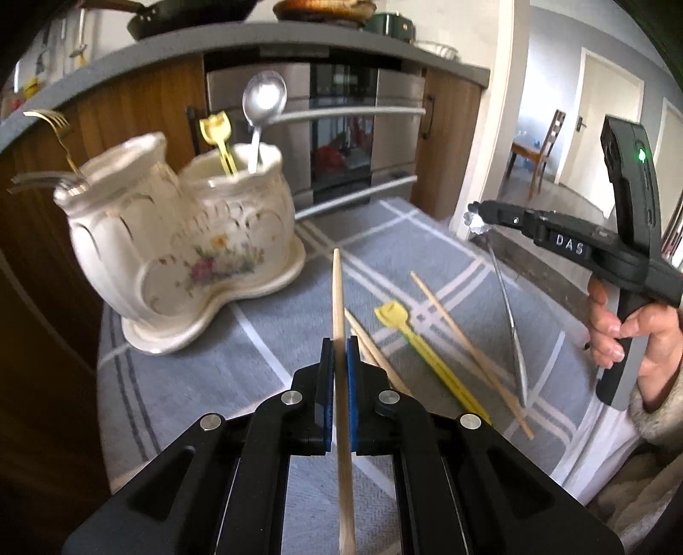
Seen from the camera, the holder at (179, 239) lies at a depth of 0.137 m.
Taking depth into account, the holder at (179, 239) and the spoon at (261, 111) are 0.127 m apart.
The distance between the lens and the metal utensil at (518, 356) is 0.189 m.
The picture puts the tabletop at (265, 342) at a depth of 0.198 m.
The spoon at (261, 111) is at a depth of 0.178 m.
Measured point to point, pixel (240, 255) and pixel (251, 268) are 0.019 m apart.
